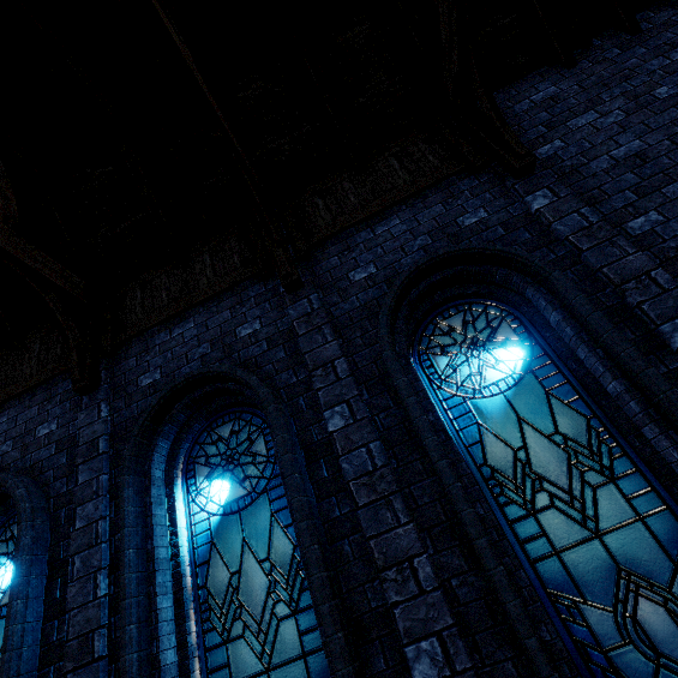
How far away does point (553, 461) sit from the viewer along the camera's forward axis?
11.3ft

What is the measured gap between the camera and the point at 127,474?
3961mm

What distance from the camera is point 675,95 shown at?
4.52 m

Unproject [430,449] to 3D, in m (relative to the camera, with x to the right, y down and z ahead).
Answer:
(0.75, 0.91, 3.17)

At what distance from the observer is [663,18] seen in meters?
5.20

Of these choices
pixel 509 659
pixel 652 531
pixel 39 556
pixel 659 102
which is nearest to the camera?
pixel 509 659

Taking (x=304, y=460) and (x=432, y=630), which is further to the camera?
(x=304, y=460)

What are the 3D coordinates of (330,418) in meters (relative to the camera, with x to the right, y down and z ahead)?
(-0.09, 0.78, 3.79)

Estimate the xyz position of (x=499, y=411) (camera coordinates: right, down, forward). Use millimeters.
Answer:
(1580, 710, 3789)

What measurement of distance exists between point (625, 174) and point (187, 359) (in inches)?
215

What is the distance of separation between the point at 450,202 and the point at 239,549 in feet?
15.1

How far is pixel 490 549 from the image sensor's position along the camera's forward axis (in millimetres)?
2723

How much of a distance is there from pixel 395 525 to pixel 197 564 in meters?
2.23

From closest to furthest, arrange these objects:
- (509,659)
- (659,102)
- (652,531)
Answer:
1. (509,659)
2. (652,531)
3. (659,102)

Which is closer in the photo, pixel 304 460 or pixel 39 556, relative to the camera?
pixel 304 460

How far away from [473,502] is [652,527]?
1.40 metres

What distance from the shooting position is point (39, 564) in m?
3.95

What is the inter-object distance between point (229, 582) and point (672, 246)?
5355 mm

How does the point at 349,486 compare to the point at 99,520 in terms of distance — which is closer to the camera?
the point at 349,486

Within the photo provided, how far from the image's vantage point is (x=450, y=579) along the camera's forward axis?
293 centimetres

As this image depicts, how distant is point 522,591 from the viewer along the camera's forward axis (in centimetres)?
273

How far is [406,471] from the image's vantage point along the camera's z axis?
11.2 feet

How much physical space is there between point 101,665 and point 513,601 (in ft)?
11.5
